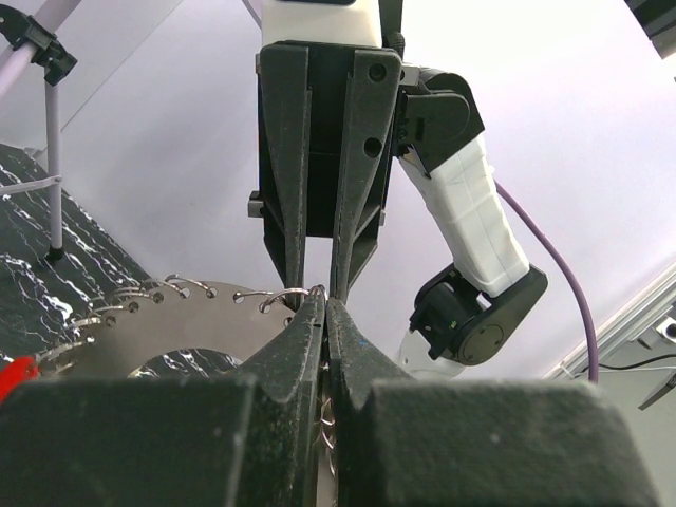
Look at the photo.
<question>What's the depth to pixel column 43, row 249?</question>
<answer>23.8in</answer>
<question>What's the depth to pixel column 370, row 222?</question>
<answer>9.0in</answer>
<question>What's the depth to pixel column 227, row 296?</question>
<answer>6.6in</answer>
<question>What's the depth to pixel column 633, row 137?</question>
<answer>29.8in</answer>
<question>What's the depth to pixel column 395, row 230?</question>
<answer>31.5in</answer>
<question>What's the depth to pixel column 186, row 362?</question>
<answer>26.5in</answer>
